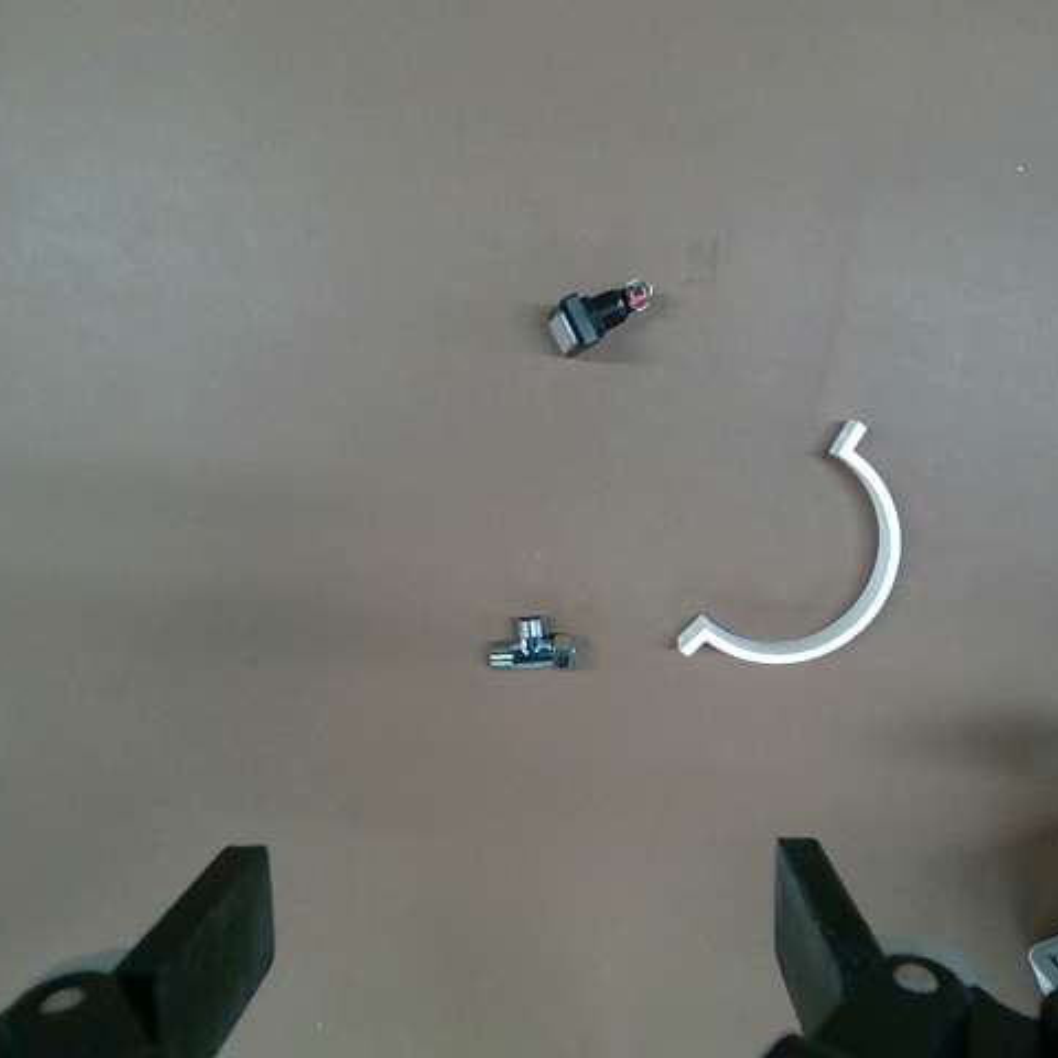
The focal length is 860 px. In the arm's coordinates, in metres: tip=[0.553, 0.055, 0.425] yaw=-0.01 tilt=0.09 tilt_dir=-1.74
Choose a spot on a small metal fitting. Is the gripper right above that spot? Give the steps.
Small metal fitting: pixel (534, 649)
Where the gripper would land: (577, 515)
Offset right in the image ≈ -0.030 m
Offset up in the image ≈ -0.089 m
Image right, in the arm's axes = (cos(yaw), sin(yaw)) = (cos(-0.01), sin(-0.01)) = (1.000, -0.010)
Image up, in the arm's axes = (-sin(yaw), cos(yaw)) = (0.010, 1.000)
Move = offset right × image right + offset up × image up = -0.030 × (1.000, -0.010) + (-0.089) × (0.010, 1.000) = (-0.031, -0.089) m
Target = tip + move = (0.553, 0.055) + (-0.031, -0.089) = (0.522, -0.034) m
Length of the move = √((-0.031)² + (-0.089)²) = 0.094 m
Lined up (within 0.02 m)? 0.094 ≥ 0.02, so no
